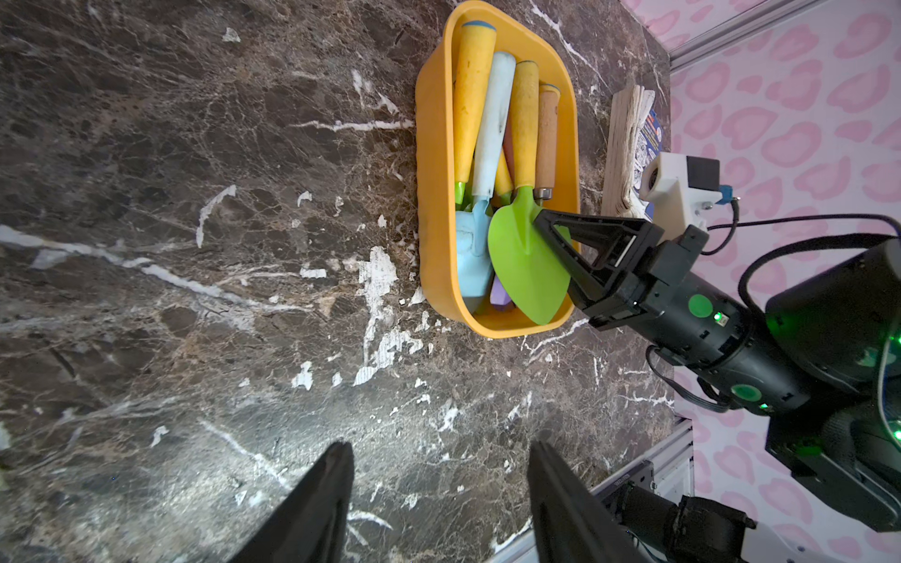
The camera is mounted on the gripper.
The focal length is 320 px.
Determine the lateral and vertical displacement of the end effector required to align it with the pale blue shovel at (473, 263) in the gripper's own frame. It's 29 mm right and 20 mm down in the gripper's frame.
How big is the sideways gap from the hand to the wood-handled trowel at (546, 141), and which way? Close to 96 mm right.
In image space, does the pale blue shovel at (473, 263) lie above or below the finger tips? The pale blue shovel at (473, 263) appears above the finger tips in the picture.
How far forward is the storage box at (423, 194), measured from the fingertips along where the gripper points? 203 mm in the pointing direction.
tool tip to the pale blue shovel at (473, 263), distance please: Estimated at 184 mm.
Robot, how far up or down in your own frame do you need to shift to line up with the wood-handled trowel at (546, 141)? Nudge it 65 mm up.
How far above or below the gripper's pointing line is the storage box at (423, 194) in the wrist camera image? A correction of 29 mm up.
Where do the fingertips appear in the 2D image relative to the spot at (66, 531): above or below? In the 2D image, the fingertips are above the spot at (66, 531).
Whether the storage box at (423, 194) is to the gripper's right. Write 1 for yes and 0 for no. 0
